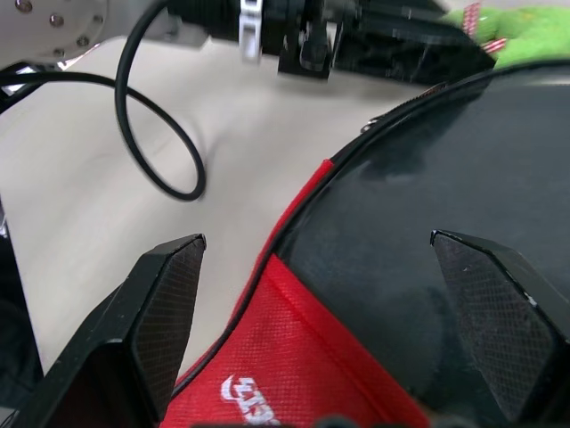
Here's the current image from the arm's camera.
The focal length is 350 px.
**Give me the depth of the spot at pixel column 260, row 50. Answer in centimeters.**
18.7 centimeters

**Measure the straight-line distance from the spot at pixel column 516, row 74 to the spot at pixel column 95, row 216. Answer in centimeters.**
26.3 centimeters

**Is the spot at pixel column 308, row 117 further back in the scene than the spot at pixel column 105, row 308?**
yes

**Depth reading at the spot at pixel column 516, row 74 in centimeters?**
17.2 centimeters

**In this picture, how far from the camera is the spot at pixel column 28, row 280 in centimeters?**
22.6 centimeters

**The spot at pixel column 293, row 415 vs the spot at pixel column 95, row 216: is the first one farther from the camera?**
no

